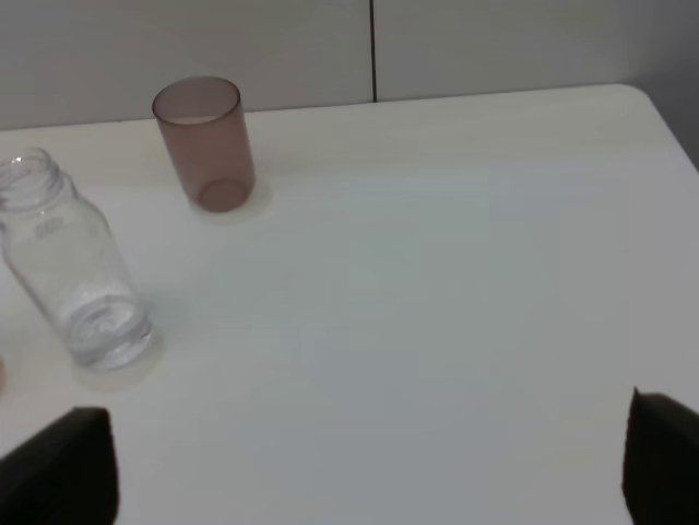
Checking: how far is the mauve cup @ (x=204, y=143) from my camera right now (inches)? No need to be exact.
It's roughly 21 in from the lens.
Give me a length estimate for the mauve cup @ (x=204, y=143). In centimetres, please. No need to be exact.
My estimate is 11 cm.
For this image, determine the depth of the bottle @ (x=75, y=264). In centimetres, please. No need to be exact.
40 cm from the camera.
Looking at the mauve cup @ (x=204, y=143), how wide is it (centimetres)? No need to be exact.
Maybe 7 cm.
